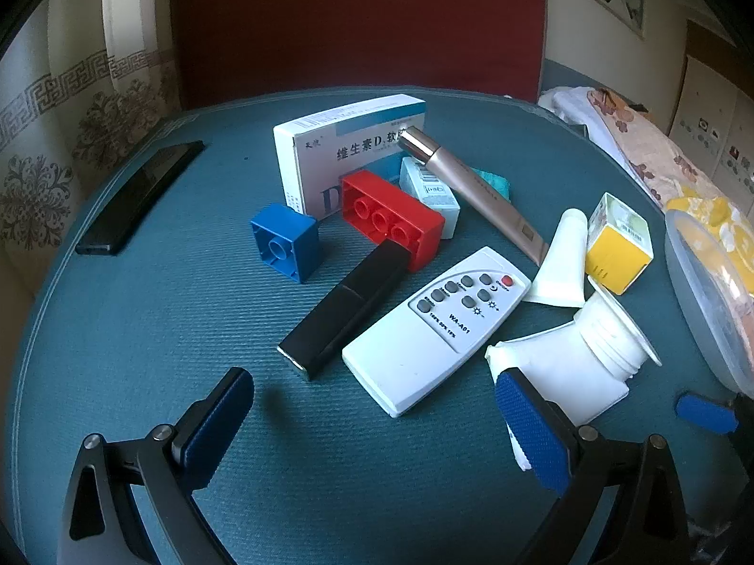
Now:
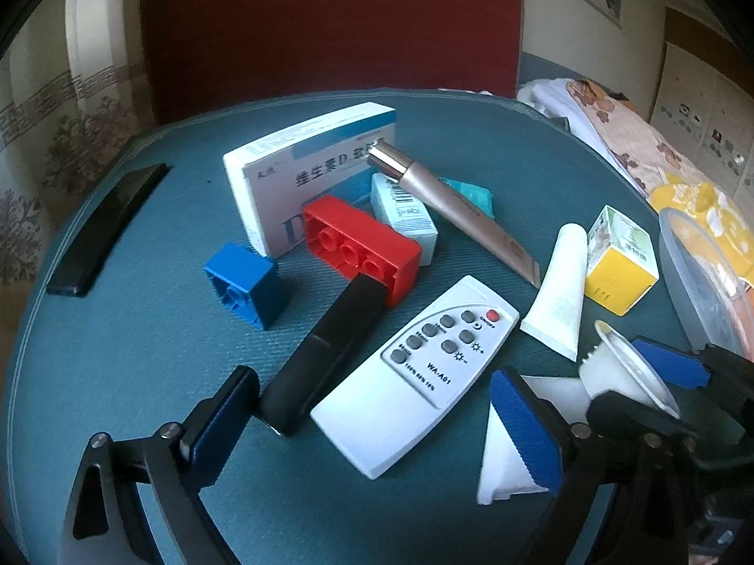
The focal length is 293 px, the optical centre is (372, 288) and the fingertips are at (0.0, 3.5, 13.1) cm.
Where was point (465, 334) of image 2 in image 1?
[483, 293]
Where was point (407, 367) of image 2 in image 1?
[431, 316]
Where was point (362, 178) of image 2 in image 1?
[393, 160]
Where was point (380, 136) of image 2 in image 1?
[410, 124]
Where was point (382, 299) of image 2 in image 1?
[406, 264]
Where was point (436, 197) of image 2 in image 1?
[458, 179]
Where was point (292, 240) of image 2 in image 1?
[329, 209]
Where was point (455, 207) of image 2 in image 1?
[475, 190]
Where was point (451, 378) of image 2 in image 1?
[470, 329]
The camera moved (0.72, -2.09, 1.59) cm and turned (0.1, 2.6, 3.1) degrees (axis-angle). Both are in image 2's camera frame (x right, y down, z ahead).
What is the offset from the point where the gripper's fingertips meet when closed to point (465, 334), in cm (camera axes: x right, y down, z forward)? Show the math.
In image 1: (483, 293)
Lens distortion: small
Without the rotation = (483, 293) rotated by (-0.1, -2.6, -3.1) degrees = (468, 288)
Parallax in y = 288 − 334 = -46 px
Pixels from centre = 288 − 288 = 0 px
Depth = (focal length × move down − pixels from centre × move ahead) ÷ parallax = (293 × (-2.09) − 0 × 1.59) ÷ (-46) = (-612.37 − 0) ÷ (-46) = -612.37 ÷ (-46) = 13.3 cm
Right of the camera ≈ 4.4 cm
Down from the camera ≈ 2.2 cm
Offset = (right, down, depth) − fingertips = (4.4, 2.2, 13.3) − (0.0, 3.5, 13.1) = (4.4, -1.3, 0.2) cm
Is that point where the fingertips would close? maybe
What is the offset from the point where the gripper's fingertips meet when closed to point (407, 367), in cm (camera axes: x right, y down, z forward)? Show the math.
In image 1: (431, 316)
Lens distortion: small
Without the rotation = (431, 316) rotated by (-0.1, -2.6, -3.1) degrees = (419, 313)
Parallax in y = 313 − 367 = -54 px
Pixels from centre = 313 − 288 = 25 px
Depth = (focal length × move down − pixels from centre × move ahead) ÷ parallax = (293 × (-2.09) − 25 × 1.59) ÷ (-54) = (-612.37 − 39.75) ÷ (-54) = -652.12 ÷ (-54) = 12.1 cm
Right of the camera = (x − centre x) × depth ÷ focal length = (407 − 372) × 12.1 ÷ 293 = 1.4 cm
Down from the camera = (y − centre y) × depth ÷ focal length = (367 − 288) × 12.1 ÷ 293 = 3.3 cm
Offset = (right, down, depth) − fingertips = (1.4, 3.3, 12.1) − (0.0, 3.5, 13.1) = (1.4, -0.2, -1.0) cm
Is that point where the fingertips would close? yes
